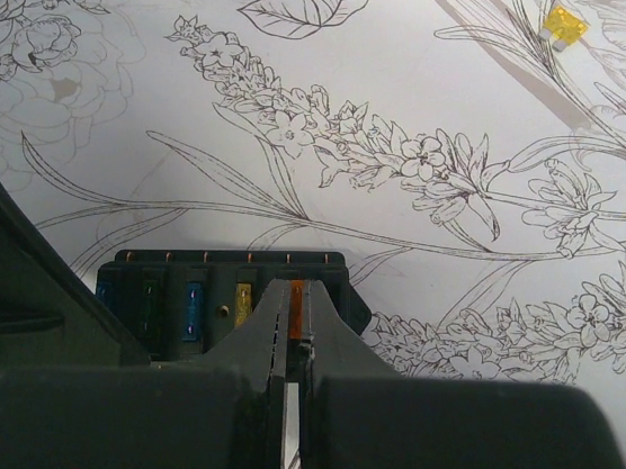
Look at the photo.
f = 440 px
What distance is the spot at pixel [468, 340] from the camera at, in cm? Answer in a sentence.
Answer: The z-distance from the camera to the spot at pixel [468, 340] is 18.8 centimeters.
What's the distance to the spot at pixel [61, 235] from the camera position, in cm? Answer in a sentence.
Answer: Looking through the camera, the spot at pixel [61, 235] is about 18.6 centimeters away.
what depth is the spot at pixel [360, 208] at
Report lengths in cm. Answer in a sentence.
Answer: The distance from the camera to the spot at pixel [360, 208] is 19.7 centimeters.
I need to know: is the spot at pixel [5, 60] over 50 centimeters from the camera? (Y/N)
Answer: N
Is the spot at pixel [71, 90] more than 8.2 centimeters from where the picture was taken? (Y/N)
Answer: Y
